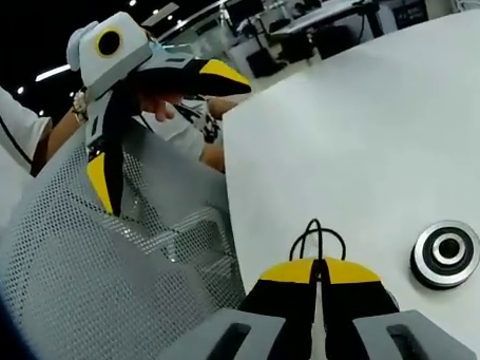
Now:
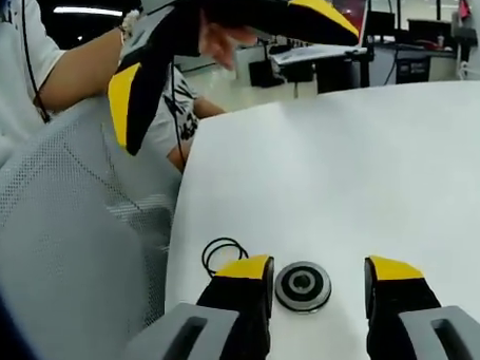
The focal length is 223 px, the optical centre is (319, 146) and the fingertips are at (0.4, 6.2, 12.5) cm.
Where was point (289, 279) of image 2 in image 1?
[433, 245]
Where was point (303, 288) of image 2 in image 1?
[450, 257]
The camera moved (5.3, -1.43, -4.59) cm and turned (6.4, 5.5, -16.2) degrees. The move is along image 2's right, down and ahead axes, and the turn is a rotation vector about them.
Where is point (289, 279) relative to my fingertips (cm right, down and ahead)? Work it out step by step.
Same point in image 1: (433, 245)
Lens distortion: too large to triangulate
Depth by eye ≈ 14.5 cm
Right of the camera ≈ -2.2 cm
Down from the camera ≈ 9.9 cm
Offset = (right, down, depth) − fingertips = (-2.2, 9.9, 14.5) − (0.4, 6.2, 12.5) = (-2.6, 3.7, 2.0) cm
Between the fingers? no
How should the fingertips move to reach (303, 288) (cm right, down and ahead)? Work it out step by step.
Same point in image 1: (450, 257)
Lens distortion: too large to triangulate
Depth by eye ≈ 13.9 cm
Right of the camera ≈ -1.2 cm
Down from the camera ≈ 10.3 cm
Offset = (right, down, depth) − fingertips = (-1.2, 10.3, 13.9) − (0.4, 6.2, 12.5) = (-1.6, 4.1, 1.4) cm
Between the fingers? no
